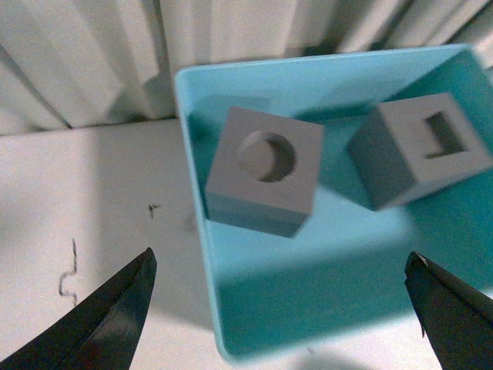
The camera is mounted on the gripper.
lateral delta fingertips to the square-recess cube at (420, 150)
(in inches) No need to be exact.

6 to the right

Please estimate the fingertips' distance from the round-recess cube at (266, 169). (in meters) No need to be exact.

0.17

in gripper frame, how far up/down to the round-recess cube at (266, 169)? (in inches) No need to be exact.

2 down

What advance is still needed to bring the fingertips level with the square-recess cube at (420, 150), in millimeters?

186

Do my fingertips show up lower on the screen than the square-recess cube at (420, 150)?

yes

